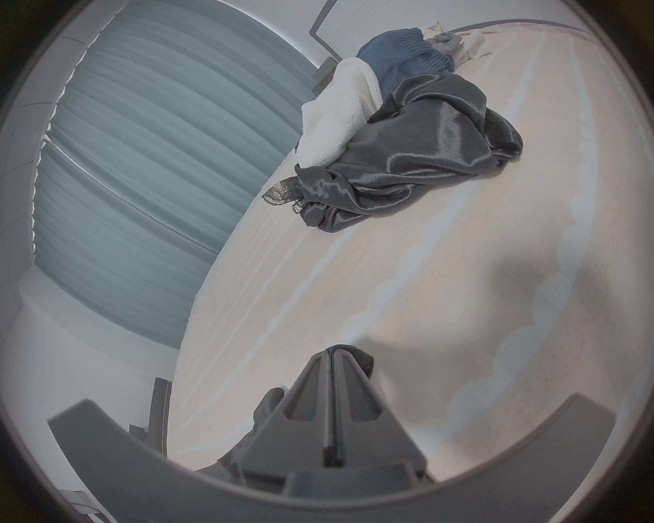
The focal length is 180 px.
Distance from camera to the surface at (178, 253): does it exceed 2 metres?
no
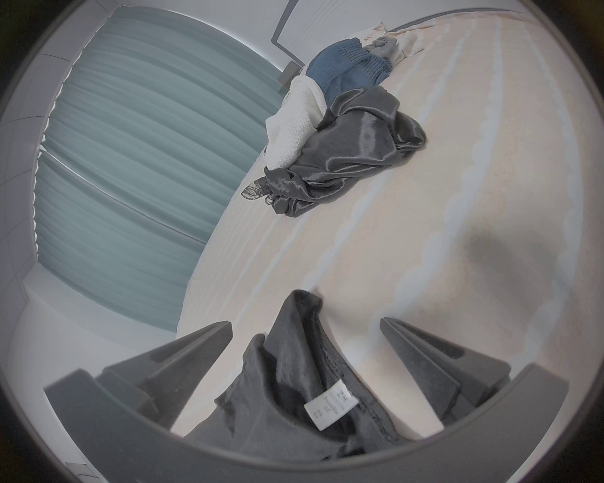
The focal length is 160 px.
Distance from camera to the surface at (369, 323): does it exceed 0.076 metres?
yes
